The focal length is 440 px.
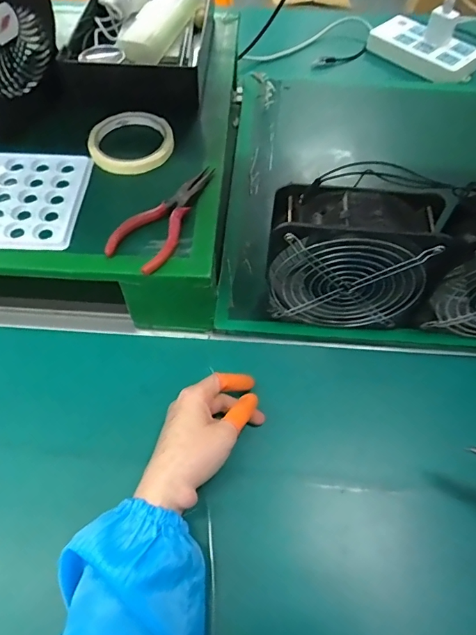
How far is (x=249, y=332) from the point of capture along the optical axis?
0.487m

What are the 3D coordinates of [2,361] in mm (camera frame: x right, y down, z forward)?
(-251, 47, 474)

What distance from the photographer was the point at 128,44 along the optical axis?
0.543 m

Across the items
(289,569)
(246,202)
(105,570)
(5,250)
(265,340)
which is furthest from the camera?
(246,202)

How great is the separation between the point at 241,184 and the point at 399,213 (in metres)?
0.280

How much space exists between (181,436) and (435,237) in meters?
0.261

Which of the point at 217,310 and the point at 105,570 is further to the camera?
the point at 217,310

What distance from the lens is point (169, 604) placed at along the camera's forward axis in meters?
0.313

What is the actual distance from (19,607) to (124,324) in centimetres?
27.2

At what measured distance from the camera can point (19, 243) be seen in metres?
0.427

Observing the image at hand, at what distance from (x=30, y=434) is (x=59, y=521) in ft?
0.294

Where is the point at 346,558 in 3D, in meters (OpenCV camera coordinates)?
(0.095, 0.211, 0.389)

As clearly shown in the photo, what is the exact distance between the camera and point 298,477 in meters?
0.415

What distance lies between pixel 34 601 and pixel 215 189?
1.350ft

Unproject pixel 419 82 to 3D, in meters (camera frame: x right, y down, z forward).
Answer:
(0.311, -0.401, 0.759)

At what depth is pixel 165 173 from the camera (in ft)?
1.763

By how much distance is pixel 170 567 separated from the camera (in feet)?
1.028

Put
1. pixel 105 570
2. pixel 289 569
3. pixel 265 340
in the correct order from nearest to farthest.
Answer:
1. pixel 105 570
2. pixel 289 569
3. pixel 265 340

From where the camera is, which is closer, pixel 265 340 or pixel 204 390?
pixel 204 390

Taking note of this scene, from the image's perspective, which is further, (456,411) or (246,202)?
(246,202)

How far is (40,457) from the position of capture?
43.5 cm

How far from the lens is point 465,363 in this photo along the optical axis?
475 mm

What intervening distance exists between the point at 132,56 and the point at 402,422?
0.533 m
